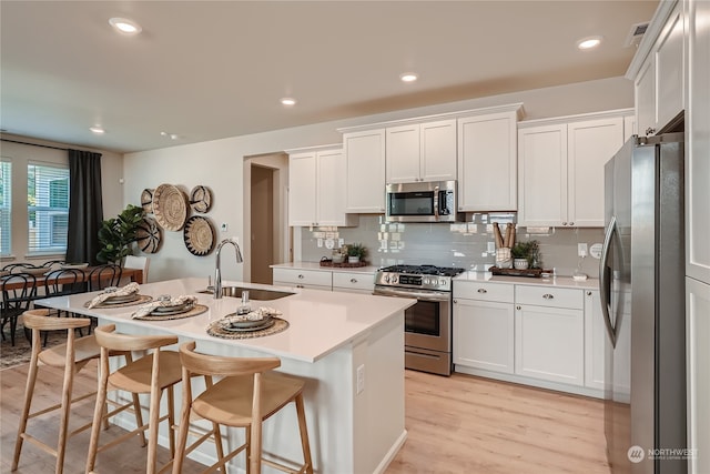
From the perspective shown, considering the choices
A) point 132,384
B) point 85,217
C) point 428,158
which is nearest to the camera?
point 132,384

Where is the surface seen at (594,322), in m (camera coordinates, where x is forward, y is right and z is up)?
(2.88, 1.80, -0.64)

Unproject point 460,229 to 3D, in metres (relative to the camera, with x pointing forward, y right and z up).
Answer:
(3.94, 1.09, 0.08)

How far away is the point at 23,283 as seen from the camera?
4.09m

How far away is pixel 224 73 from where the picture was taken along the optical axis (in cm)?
317

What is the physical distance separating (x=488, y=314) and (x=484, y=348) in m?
0.30

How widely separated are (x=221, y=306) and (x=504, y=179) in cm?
256

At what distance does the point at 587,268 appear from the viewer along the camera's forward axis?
3379 mm

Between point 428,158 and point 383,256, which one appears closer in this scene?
point 428,158

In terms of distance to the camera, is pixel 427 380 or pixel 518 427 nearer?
pixel 518 427

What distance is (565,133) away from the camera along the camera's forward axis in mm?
3182

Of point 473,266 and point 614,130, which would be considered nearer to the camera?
point 614,130

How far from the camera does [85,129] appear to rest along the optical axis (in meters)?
4.95

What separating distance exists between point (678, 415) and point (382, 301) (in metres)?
1.43

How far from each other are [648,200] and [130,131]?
18.4 ft

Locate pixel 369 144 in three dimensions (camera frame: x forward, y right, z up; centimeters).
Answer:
(400, 16, 97)

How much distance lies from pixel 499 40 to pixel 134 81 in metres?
3.00

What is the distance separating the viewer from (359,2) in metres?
2.17

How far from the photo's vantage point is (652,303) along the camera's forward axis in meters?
1.38

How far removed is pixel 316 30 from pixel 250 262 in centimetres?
360

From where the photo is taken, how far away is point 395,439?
226 cm

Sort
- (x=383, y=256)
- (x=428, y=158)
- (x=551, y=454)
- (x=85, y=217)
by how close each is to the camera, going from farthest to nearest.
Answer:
(x=85, y=217) → (x=383, y=256) → (x=428, y=158) → (x=551, y=454)

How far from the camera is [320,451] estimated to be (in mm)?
1842
